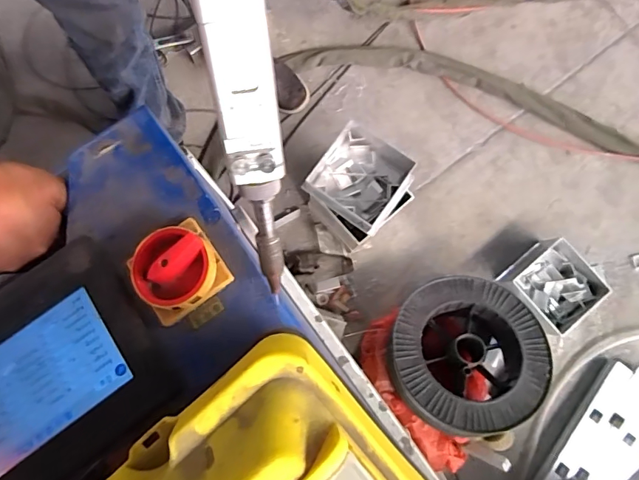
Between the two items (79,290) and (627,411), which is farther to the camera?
(627,411)

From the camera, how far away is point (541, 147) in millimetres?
1128

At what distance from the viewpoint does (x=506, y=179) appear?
1.137 m

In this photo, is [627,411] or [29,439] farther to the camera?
[627,411]

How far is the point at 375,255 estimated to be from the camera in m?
1.060

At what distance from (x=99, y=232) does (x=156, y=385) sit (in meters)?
0.140

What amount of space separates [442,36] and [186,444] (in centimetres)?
125.9

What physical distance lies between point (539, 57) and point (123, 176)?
114.3 centimetres

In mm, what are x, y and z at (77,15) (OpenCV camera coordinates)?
(-339, -315, 586)

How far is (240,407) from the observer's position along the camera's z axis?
0.570ft

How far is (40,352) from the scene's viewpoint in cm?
34.9

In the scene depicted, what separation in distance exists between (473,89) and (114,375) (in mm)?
1108

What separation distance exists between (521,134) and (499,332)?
50.5 centimetres

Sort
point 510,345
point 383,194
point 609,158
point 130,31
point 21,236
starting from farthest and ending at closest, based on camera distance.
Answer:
1. point 609,158
2. point 510,345
3. point 383,194
4. point 130,31
5. point 21,236

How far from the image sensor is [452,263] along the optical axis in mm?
1072

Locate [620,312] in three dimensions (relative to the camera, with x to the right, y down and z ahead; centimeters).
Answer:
(68.3, 16.2, 105.2)

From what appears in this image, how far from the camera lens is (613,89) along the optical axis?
1.173m

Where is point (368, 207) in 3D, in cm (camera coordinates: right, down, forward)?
(9.4, -6.6, 88.1)

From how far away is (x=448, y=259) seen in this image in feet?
3.521

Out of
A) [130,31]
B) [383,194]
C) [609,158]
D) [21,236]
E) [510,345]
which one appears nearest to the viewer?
[21,236]

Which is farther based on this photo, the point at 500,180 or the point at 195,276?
the point at 500,180

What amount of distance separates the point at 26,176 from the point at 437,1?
1121 mm

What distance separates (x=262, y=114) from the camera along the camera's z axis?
0.231 metres
